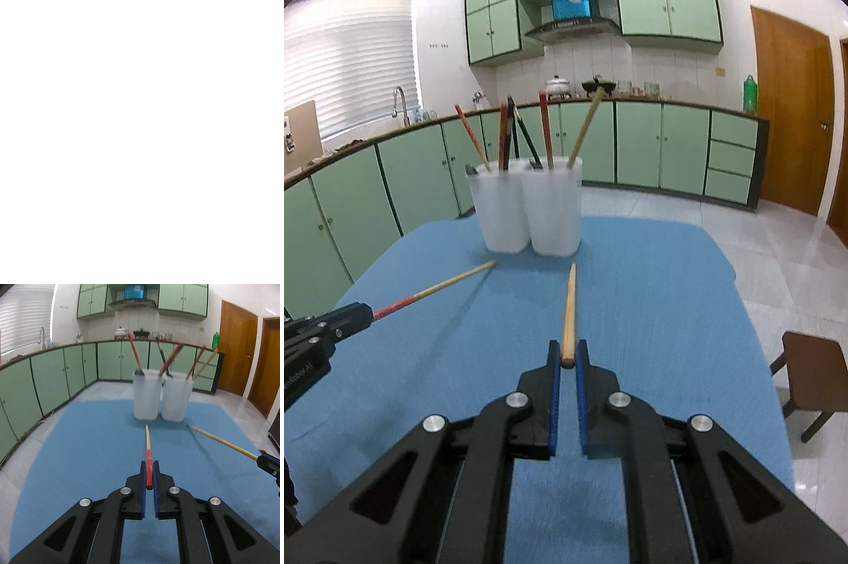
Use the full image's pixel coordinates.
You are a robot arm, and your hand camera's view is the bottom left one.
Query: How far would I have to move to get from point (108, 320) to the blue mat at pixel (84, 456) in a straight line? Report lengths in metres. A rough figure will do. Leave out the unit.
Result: 2.8
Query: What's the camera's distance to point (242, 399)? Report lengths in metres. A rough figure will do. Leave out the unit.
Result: 2.0
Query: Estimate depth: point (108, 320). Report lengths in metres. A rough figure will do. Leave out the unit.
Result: 2.0
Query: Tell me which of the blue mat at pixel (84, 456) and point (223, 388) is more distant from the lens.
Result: point (223, 388)
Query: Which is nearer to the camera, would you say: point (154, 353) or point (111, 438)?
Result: point (111, 438)
